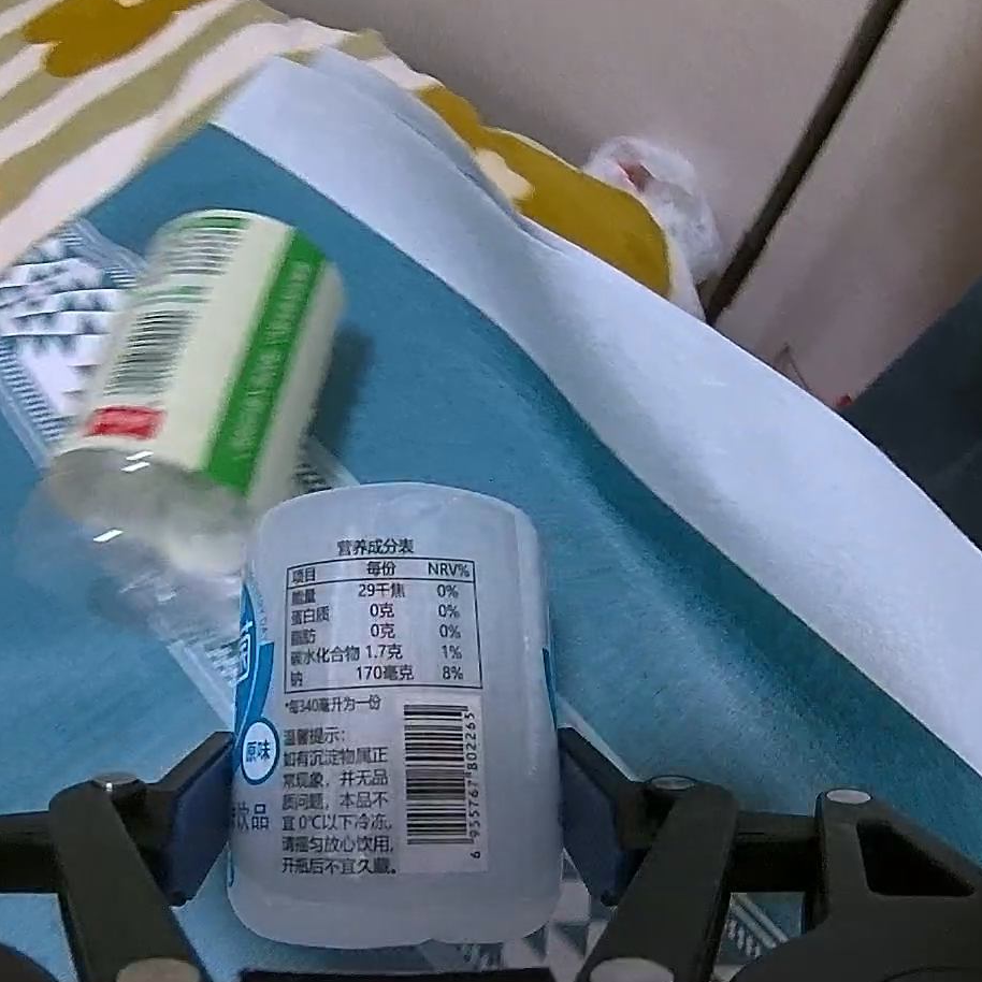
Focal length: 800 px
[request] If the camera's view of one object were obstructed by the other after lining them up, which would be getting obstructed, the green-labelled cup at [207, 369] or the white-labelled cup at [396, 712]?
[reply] the green-labelled cup
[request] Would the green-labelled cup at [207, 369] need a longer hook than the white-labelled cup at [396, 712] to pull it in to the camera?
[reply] yes
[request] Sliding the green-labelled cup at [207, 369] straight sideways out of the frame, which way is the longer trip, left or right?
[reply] right
